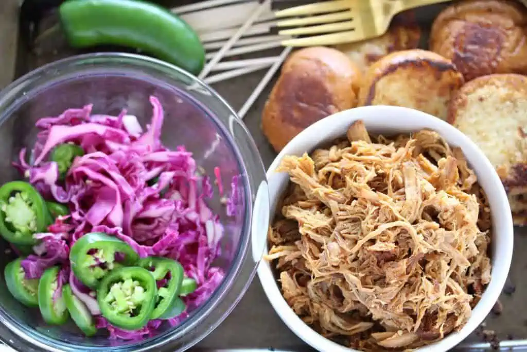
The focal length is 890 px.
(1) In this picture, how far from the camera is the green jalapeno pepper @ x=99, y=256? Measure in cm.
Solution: Estimated at 48.4 cm.
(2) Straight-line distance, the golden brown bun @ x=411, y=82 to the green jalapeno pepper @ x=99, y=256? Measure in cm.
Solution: They're about 20.9 cm apart.
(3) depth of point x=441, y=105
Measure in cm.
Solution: Around 54.0 cm.
